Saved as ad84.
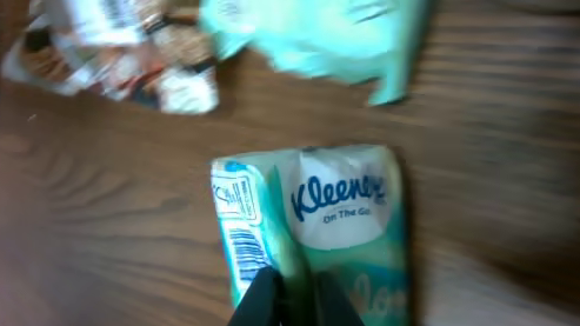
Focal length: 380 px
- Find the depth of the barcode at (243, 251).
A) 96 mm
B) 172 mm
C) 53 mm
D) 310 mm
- A)
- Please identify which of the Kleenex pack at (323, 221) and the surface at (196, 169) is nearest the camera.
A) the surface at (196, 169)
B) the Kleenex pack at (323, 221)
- B)
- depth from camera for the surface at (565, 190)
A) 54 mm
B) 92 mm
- B)
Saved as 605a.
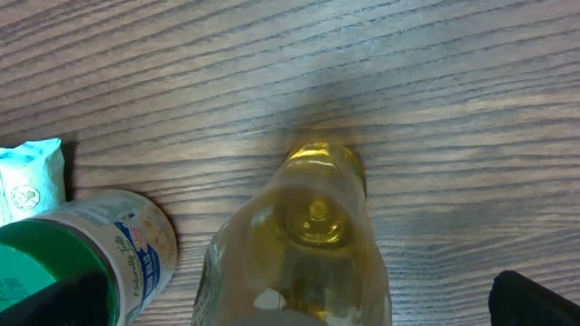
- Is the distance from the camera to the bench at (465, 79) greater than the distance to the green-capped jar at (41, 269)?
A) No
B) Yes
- B)
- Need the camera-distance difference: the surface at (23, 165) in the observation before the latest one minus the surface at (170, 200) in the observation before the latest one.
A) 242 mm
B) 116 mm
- B)
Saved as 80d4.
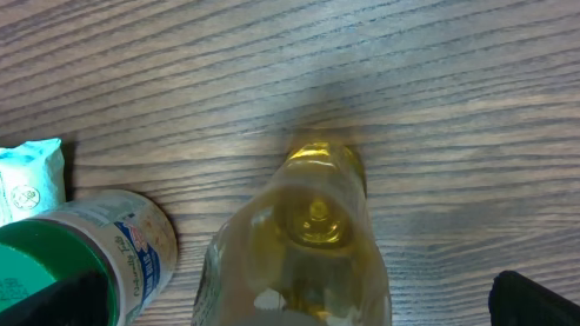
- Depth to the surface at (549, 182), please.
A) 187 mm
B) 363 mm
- A)
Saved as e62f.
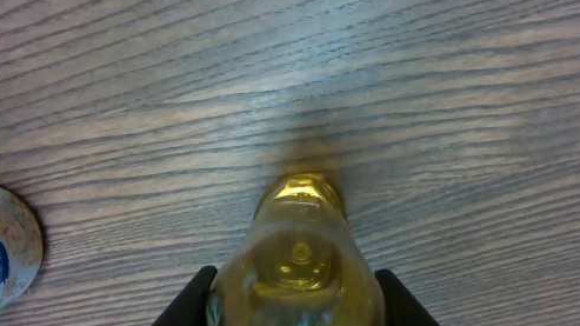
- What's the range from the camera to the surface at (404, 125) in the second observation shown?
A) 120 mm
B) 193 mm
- B)
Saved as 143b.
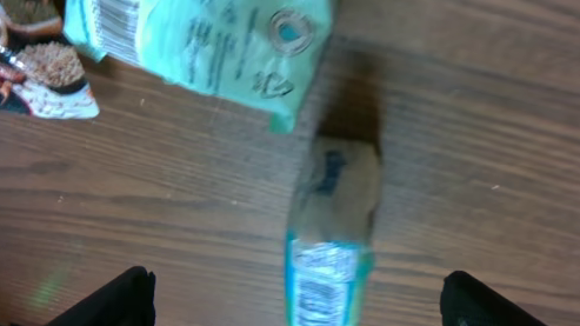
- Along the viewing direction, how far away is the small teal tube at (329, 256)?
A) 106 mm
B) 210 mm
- A)
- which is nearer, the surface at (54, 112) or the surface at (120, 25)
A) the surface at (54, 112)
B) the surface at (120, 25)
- B)
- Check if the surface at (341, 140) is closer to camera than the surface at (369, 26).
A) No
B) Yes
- A)
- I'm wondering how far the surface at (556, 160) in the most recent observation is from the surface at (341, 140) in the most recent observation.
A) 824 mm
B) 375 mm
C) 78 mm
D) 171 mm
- C)
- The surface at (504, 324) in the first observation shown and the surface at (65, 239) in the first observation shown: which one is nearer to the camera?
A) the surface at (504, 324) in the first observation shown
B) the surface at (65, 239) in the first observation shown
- A)
